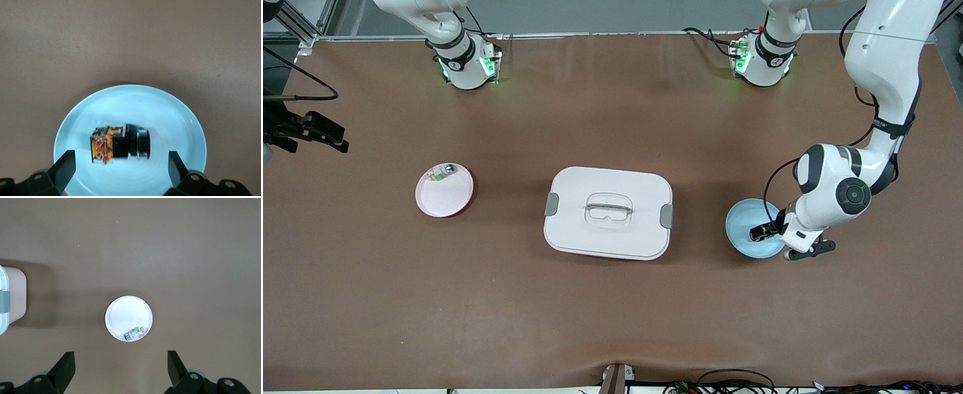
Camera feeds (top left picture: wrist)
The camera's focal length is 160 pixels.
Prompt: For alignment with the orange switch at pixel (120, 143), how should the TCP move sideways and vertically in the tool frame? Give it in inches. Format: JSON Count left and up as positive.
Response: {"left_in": 0.1, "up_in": 0.5}

